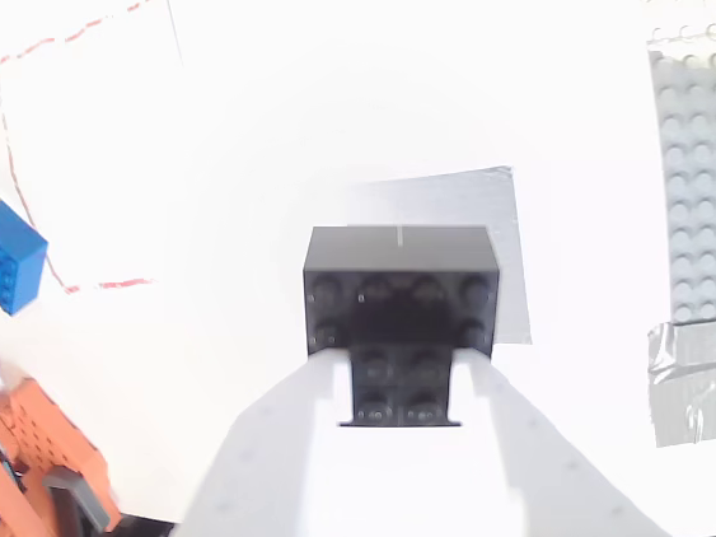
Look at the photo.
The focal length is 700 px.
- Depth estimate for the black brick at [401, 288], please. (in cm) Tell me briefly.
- Close to 11.4 cm.
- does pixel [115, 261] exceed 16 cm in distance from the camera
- Yes.
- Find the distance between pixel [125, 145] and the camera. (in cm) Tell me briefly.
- Somewhere near 22.1 cm.
